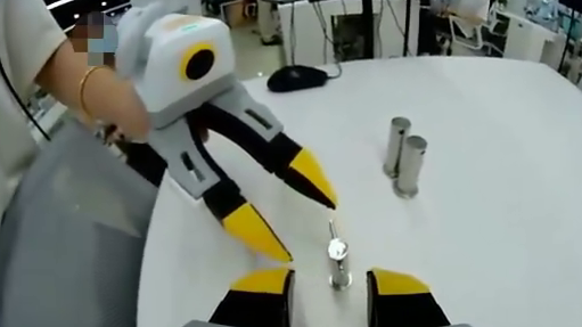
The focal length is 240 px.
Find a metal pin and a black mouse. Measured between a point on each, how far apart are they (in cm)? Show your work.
Metal pin: pixel (339, 279), depth: about 16.6 cm
Black mouse: pixel (292, 78), depth: about 40.7 cm
Gap in the image plane: about 24.9 cm
Depth gap = 40.7 - 16.6 = 24.1 cm
Distance = sqrt(gap in the image plane^2 + depth gap^2) = sqrt(24.9^2 + 24.1^2) = 34.7 cm
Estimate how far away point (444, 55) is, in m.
2.028
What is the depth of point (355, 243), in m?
0.204
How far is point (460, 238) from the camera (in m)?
0.192
